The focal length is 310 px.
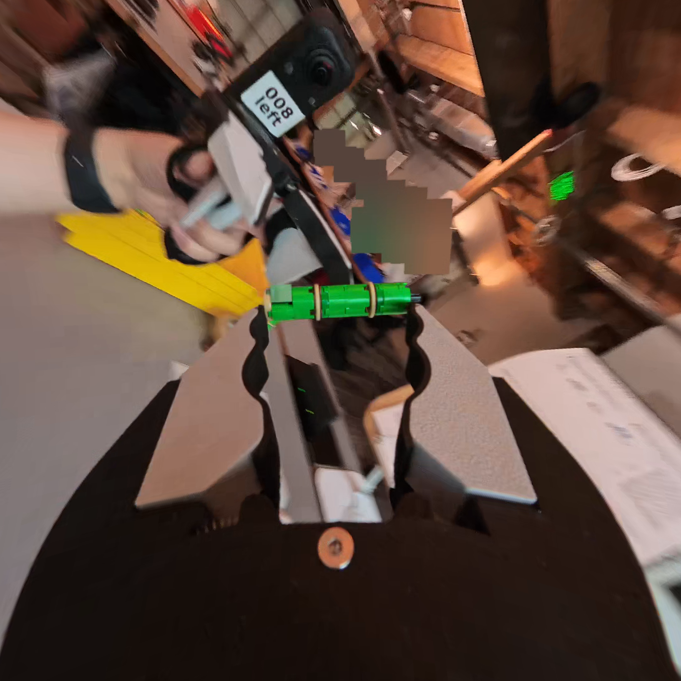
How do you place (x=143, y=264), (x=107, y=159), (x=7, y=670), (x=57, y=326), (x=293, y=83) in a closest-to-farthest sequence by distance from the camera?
(x=7, y=670) → (x=293, y=83) → (x=107, y=159) → (x=57, y=326) → (x=143, y=264)

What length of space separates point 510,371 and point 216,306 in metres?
0.516

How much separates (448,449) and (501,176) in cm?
412.9

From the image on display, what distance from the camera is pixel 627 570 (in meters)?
0.052

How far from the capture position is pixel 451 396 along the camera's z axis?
0.085m

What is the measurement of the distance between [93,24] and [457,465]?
2127 millimetres

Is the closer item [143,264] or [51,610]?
[51,610]

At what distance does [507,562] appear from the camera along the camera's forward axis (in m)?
0.049

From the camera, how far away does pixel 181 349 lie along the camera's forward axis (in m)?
0.463

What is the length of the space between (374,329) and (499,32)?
10.888ft

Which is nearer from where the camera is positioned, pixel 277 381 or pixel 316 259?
pixel 316 259

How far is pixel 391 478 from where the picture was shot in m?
0.454

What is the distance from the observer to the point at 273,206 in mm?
231

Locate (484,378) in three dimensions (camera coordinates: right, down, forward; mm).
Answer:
(41, 11, 90)

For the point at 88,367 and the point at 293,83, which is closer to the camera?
the point at 293,83

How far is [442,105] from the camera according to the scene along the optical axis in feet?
15.232

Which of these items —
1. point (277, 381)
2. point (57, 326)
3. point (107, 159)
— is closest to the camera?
point (107, 159)

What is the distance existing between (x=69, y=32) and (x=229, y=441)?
10.359 ft

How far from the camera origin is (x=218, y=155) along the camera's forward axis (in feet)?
0.480

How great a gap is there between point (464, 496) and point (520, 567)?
0.015 meters

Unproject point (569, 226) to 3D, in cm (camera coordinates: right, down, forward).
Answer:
(321.5, -161.0, 430.5)

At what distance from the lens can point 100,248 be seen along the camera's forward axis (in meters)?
0.420

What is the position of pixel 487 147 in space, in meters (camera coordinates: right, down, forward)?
(1.896, -2.496, 3.926)
